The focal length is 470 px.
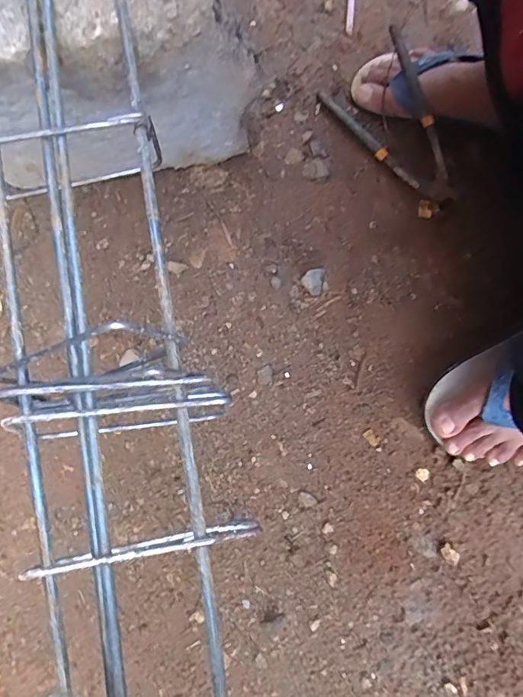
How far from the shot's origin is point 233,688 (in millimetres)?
453

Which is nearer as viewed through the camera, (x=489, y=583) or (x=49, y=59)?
(x=49, y=59)

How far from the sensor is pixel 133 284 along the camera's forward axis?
549 millimetres

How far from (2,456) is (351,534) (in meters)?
0.378

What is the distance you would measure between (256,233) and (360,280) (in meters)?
0.135

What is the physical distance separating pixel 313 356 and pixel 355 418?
0.082 metres

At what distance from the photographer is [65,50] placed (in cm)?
38.8

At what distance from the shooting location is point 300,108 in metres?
0.595

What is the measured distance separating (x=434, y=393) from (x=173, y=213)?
14.27 inches

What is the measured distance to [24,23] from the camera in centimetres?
39.2

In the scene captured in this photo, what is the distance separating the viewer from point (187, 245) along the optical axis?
0.562 m

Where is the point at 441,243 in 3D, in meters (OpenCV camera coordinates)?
(0.213, -0.124, 0.559)

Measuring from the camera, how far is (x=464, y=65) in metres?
0.531

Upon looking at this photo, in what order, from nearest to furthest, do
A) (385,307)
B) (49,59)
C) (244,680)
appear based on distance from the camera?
1. (49,59)
2. (244,680)
3. (385,307)

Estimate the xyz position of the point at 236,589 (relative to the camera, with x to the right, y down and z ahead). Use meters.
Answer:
(-0.025, 0.243, 0.475)

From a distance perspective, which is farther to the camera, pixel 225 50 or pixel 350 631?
pixel 350 631

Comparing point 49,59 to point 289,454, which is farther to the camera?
point 289,454

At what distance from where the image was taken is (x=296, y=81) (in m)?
0.603

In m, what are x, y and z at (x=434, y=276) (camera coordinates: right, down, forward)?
(0.200, -0.084, 0.548)

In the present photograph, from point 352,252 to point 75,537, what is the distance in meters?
0.438

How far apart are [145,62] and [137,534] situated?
0.445 m

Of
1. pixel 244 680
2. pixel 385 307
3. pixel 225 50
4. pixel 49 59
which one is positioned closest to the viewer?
pixel 49 59

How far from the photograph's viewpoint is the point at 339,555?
474mm
